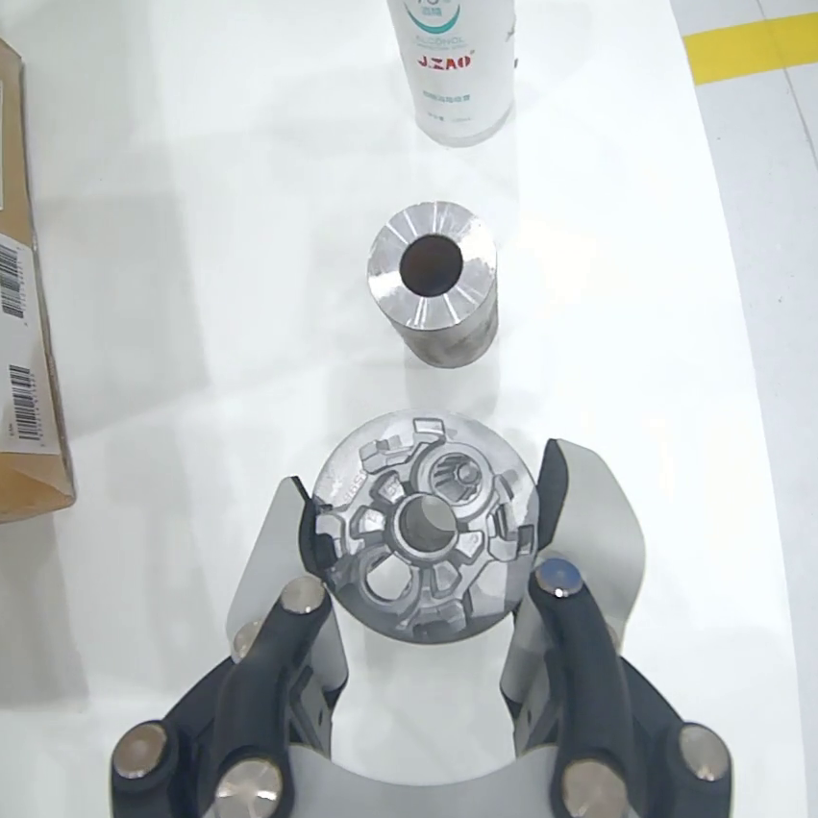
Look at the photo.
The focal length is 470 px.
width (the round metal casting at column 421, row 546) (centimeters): 5.2
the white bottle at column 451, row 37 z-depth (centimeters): 12.9
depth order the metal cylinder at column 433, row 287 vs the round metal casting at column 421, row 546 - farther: metal cylinder
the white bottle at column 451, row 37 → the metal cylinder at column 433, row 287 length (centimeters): 7.6
